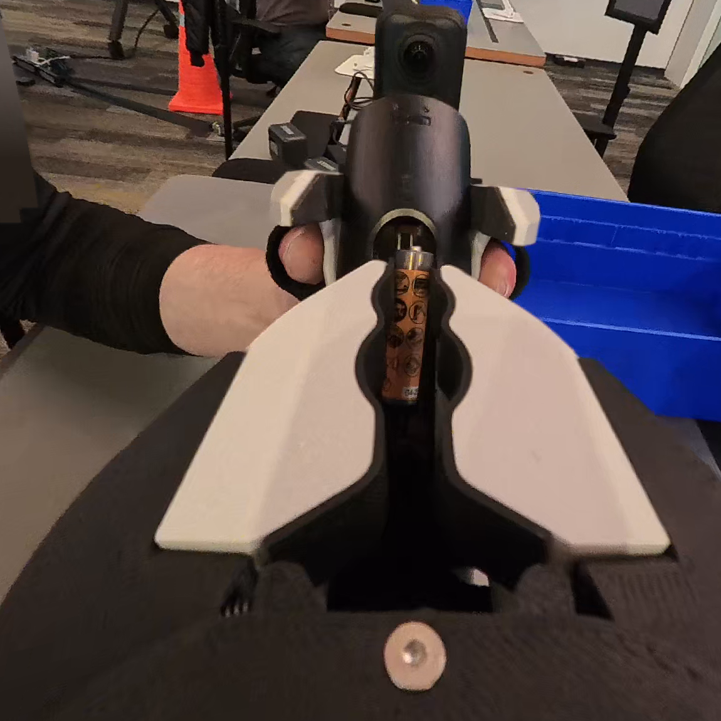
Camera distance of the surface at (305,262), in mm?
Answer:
193 mm
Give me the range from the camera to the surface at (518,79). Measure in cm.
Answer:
143.1 cm
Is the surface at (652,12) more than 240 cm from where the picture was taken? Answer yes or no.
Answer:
no
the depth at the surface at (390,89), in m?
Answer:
0.242 m
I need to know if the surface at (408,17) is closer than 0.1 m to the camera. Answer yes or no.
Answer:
no
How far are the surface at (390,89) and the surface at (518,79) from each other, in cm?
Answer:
147.9 cm
